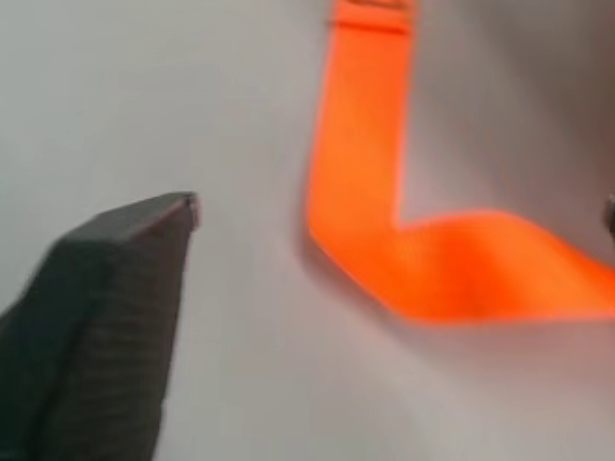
In this picture, how far from the camera is pixel (527,313)? No need to be exact.
Answer:
16 centimetres
In this picture, how far from the camera is pixel (107,343)? No need to be exact.
Answer:
7 centimetres
In this picture, how far from the camera is pixel (334,14)? No need to be exact.
Answer:
23 centimetres
In this picture, how far from the camera is pixel (422,270)? No need to be exact.
Answer:
18 centimetres
In this picture, how far from the camera is pixel (334,75)? No need to be exact.
Answer:
22 centimetres
In this picture, how far from the camera is pixel (390,85)? No need to be exact.
Answer:
22 centimetres
